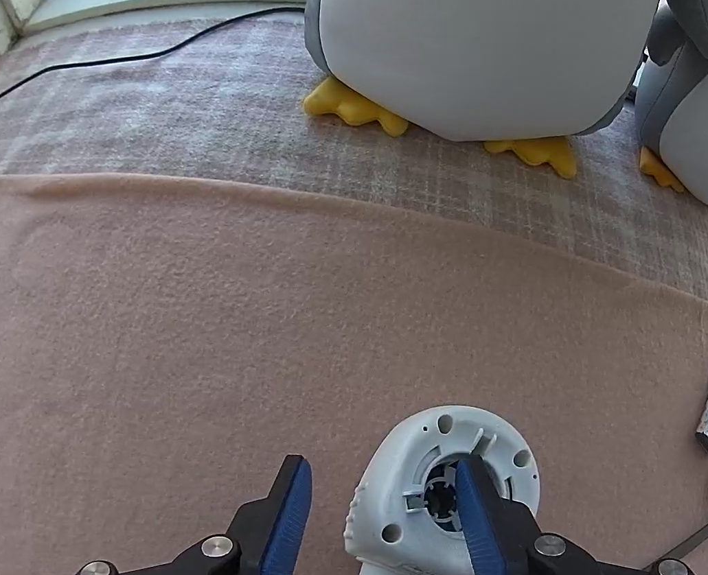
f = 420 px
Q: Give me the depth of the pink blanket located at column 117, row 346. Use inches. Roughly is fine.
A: ~6 inches.
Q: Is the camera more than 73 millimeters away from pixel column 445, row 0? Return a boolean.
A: True
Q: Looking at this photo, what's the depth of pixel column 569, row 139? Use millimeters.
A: ~230 millimeters.
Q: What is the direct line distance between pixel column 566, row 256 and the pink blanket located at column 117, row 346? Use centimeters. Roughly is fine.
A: ~21 centimeters.
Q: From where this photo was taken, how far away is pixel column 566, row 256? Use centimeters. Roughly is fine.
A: ~19 centimeters.
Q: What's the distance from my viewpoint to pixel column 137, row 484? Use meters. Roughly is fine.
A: ~0.14 meters.
